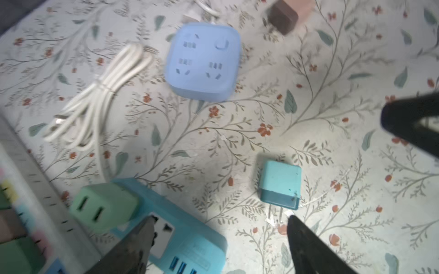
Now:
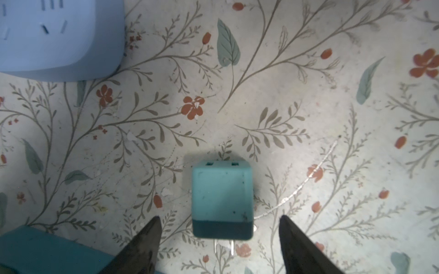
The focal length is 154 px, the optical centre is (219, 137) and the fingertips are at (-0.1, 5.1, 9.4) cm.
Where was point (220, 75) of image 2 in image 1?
[284, 117]
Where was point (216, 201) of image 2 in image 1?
[279, 181]
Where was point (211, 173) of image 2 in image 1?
[278, 165]
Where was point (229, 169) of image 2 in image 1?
[289, 165]
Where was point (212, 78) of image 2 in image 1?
[279, 117]
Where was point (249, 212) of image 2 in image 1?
[298, 191]
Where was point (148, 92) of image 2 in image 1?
[240, 115]
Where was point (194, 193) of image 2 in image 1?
[267, 173]
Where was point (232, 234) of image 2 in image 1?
[286, 203]
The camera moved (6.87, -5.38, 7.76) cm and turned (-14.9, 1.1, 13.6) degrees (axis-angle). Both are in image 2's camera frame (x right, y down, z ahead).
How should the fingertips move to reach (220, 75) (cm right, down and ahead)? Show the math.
Match in image 1: (284, 117)
Lens distortion: small
With the camera's turn undone = (284, 117) rotated by (14.9, -1.1, -13.6) degrees = (274, 58)
Disparity in x = 274 − 220 = 54 px
Pixels from centre = 274 − 219 = 55 px
Depth = (focal length × move right − pixels from centre × move ahead) / disparity = (154 × 6.87 − 55 × 7.76) / 54 = (1057.98 − 426.8) / 54 = 631.18 / 54 = 11.7 cm
Right of the camera ≈ 0.1 cm
Down from the camera ≈ -4.4 cm
From the fingertips = (right, down, depth) − fingertips = (0.1, -4.4, 11.7) − (-0.1, 5.1, 9.4) = (0.2, -9.5, 2.3) cm
Between the fingers? no
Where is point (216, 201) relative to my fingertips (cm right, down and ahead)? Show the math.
Match in image 1: (279, 181)
Lens distortion: small
With the camera's turn undone = (279, 181) rotated by (14.9, -1.1, -13.6) degrees = (278, 126)
Disparity in y = 126 − 201 = -75 px
Pixels from centre = 126 − 137 = -11 px
Depth = (focal length × move down − pixels from centre × move ahead) / disparity = (154 × (-5.38) − (-11) × 7.76) / (-75) = (-828.52 − (-85.36)) / (-75) = -743.16 / (-75) = 9.9 cm
Right of the camera ≈ -0.2 cm
Down from the camera ≈ 3.9 cm
From the fingertips = (right, down, depth) − fingertips = (-0.2, 3.9, 9.9) − (-0.1, 5.1, 9.4) = (-0.1, -1.2, 0.5) cm
Between the fingers? maybe
